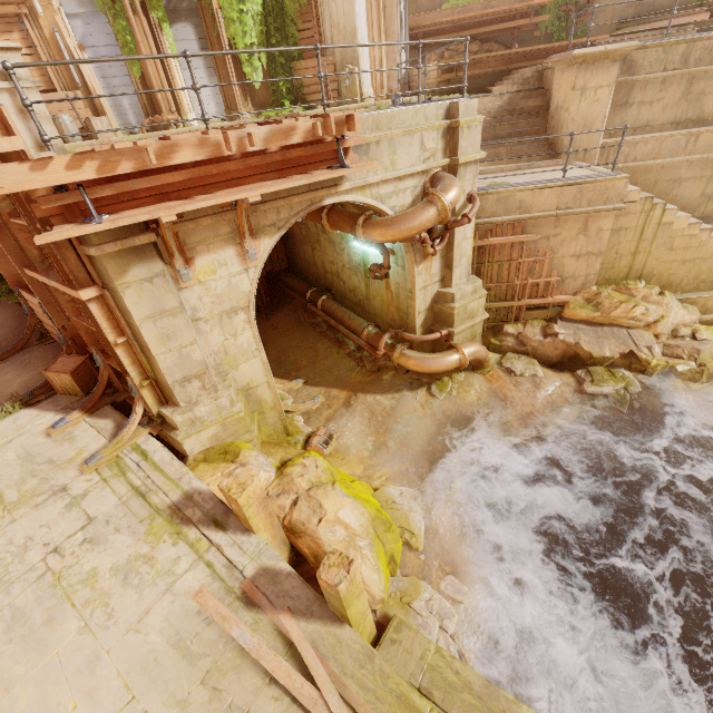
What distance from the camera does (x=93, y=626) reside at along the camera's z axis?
449cm

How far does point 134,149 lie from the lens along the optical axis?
4.19m

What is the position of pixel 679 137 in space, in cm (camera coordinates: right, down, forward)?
(930, -631, 1028)

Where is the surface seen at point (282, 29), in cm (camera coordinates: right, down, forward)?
(-280, -1235, 1347)

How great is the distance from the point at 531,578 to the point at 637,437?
15.4 ft

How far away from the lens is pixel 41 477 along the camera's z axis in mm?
5953

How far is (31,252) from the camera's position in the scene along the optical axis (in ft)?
19.4

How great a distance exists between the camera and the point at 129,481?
5902 mm

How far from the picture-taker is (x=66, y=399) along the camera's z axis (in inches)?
284

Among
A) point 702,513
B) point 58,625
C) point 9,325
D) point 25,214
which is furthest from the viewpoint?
point 9,325

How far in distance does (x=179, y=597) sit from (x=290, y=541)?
179 cm

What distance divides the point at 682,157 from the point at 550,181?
5457 millimetres

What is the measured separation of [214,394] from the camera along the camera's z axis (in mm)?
6723

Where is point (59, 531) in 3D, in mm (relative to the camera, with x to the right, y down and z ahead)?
(-4415, 2609, 5301)

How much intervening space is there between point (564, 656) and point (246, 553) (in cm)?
524

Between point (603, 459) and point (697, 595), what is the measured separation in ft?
8.95

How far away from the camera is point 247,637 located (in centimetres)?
442

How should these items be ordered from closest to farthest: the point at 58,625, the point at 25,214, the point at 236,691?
the point at 236,691 < the point at 58,625 < the point at 25,214

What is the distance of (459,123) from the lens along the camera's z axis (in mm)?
7184

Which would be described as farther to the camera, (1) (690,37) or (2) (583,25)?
(2) (583,25)

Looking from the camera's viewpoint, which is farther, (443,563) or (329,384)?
(329,384)

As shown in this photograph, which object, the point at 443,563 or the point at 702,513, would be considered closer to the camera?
the point at 443,563

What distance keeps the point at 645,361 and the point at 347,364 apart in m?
8.19
